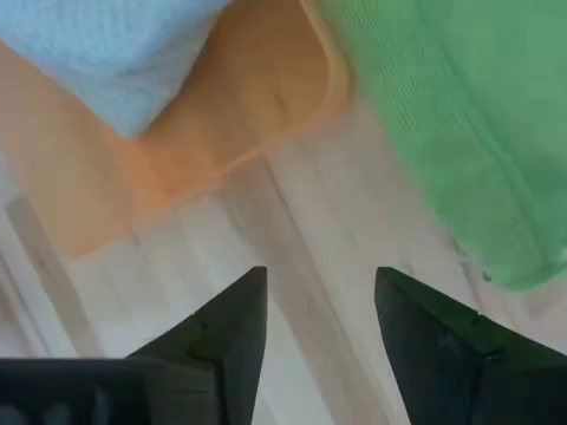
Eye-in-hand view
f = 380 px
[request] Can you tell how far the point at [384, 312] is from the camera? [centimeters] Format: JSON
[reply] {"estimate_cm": 9.6}
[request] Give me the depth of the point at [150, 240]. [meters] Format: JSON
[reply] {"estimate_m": 0.276}
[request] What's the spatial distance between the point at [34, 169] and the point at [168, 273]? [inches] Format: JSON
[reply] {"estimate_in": 5.7}
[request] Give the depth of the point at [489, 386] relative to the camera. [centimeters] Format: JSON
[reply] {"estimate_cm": 5.6}
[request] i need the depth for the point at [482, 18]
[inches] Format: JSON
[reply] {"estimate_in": 6.5}
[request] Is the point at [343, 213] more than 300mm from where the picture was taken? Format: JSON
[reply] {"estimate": false}
